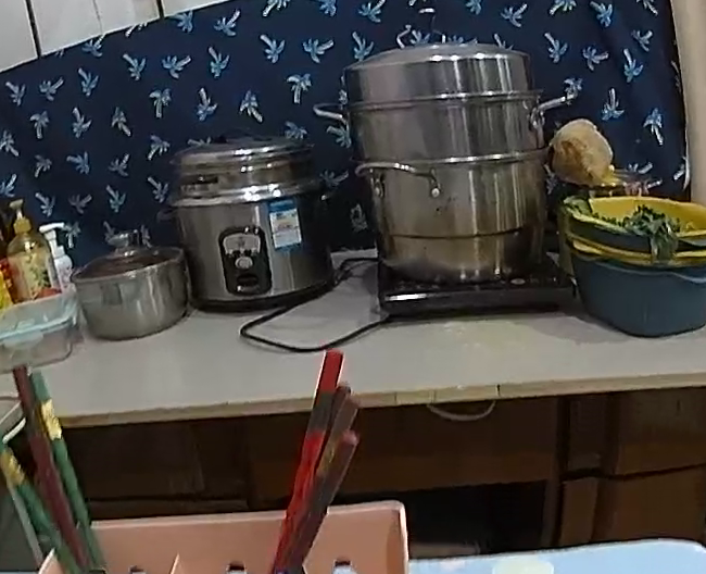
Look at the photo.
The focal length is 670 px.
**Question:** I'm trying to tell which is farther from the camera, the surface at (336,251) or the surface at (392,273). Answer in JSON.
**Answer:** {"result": "surface at (336,251)"}

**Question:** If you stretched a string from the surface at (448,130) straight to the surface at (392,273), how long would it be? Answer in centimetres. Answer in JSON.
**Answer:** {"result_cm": 24.3}

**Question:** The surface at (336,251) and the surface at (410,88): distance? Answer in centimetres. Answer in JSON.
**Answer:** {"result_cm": 50.6}

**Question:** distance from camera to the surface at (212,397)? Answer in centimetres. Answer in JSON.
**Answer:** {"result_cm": 77.3}

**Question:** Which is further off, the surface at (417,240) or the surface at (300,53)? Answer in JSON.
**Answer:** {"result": "surface at (300,53)"}

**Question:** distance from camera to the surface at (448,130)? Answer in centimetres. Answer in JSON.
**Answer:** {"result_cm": 88.4}

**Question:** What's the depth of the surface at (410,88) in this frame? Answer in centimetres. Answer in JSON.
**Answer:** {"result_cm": 88.5}

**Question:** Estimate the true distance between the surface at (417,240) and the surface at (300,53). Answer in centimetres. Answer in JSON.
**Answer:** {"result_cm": 48.3}

